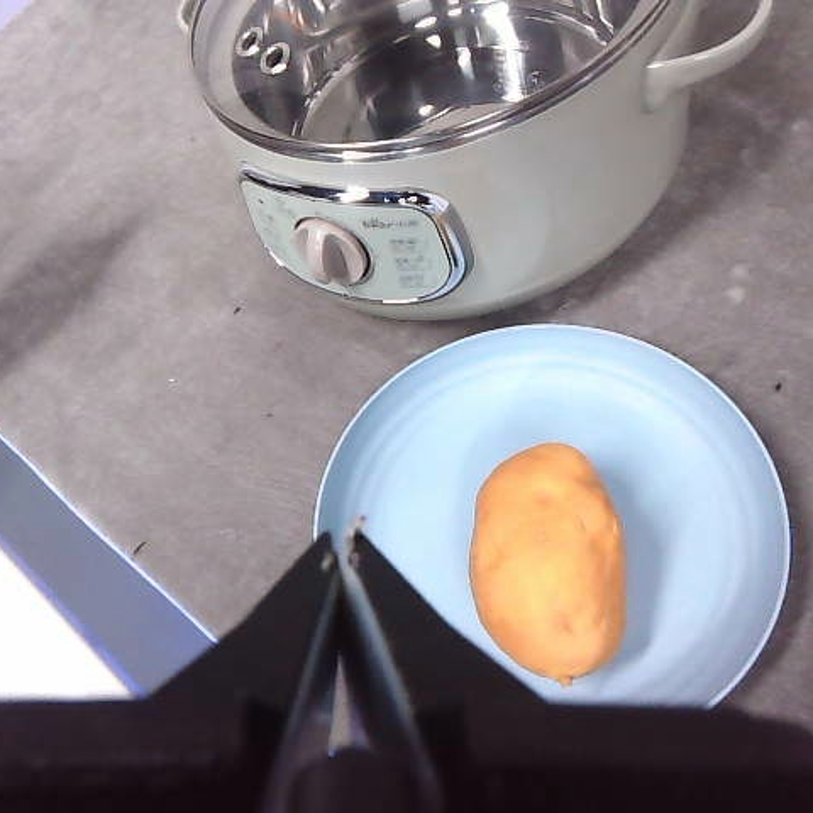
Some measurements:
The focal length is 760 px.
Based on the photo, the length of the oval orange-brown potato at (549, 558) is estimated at 3.6 inches.
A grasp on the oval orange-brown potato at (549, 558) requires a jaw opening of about 2.3 inches.
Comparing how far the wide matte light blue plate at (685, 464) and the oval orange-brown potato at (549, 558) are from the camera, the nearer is the oval orange-brown potato.
